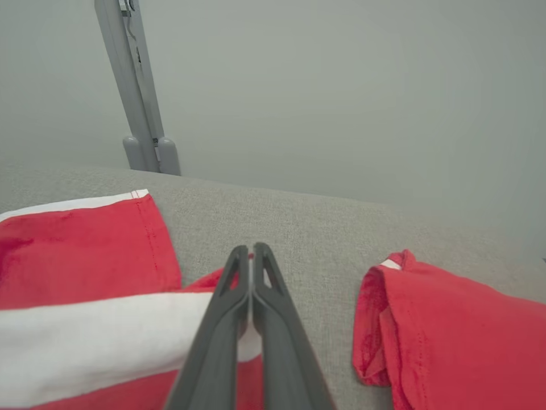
point column 66, row 216 further than 20 cm from cam
Answer yes or no. yes
What distance separates point column 330, row 189 from the camera, in cm? I'd estimate 64.4 cm.
Is it point column 444, row 146 or point column 545, row 341 that's farther from the camera? Farther: point column 444, row 146
How far is point column 317, row 165 from where the picture was taken, in cm? Somewhere near 61.2 cm.
Between point column 456, row 212 and point column 452, row 245, what's closest to the camera? Point column 452, row 245, it seems.
Measure point column 330, row 189 to point column 456, row 212, straight line. I need it in cm. Estimated: 27.1 cm.
